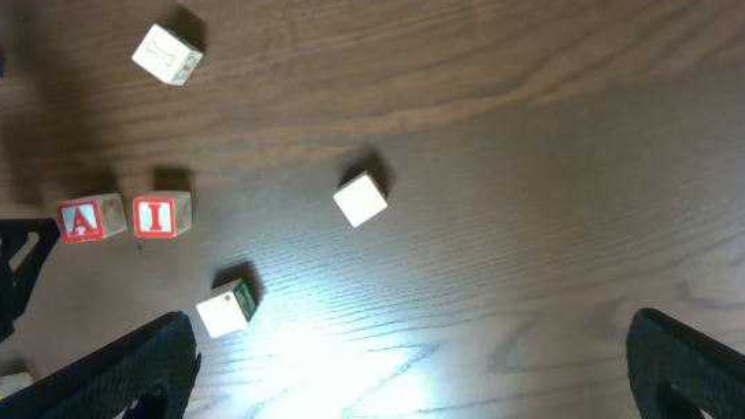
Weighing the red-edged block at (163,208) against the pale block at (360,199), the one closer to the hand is the pale block.
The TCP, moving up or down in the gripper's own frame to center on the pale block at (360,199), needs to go 0.079 m down.
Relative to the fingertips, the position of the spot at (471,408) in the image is lower.
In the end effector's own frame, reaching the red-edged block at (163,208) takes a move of 0.178 m to the left, 0.082 m down and 0.215 m forward.
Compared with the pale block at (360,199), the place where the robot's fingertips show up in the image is lower.
